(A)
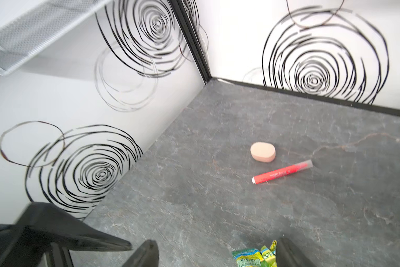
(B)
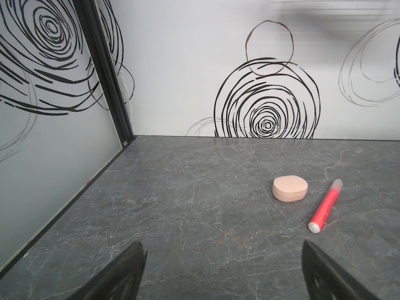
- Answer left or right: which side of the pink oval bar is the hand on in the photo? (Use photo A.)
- left
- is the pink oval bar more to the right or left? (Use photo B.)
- right
